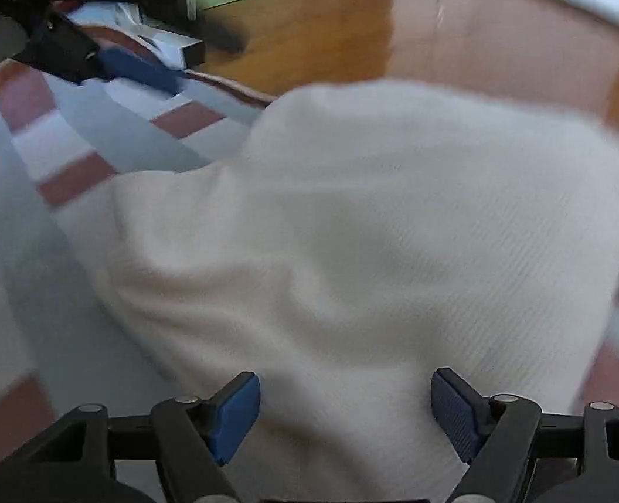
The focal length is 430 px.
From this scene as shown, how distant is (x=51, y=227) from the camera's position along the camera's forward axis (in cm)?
29.6

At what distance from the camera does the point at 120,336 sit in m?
0.22

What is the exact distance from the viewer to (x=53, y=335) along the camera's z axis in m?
0.23

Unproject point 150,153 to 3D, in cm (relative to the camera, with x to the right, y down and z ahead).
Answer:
(-14.1, -8.8, 36.0)

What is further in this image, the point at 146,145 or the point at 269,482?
the point at 146,145

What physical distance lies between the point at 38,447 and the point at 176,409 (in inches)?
1.30

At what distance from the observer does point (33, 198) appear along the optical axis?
0.32 m

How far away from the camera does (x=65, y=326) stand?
231mm

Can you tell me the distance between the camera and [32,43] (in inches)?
5.23

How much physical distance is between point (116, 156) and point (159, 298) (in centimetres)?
24.5

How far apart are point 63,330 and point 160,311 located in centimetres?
10.9

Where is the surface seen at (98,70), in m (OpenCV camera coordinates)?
(-0.089, -0.077, 0.155)

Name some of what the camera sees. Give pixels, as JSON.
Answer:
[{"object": "polished wooden floor", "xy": [350, 27]}, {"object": "white ribbed garment", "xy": [379, 227]}]

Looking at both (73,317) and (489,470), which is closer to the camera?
(489,470)

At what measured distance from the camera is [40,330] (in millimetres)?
229

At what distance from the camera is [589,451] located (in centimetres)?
6.1

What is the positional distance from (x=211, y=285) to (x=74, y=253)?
0.550 ft

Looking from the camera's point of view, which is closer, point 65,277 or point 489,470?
point 489,470
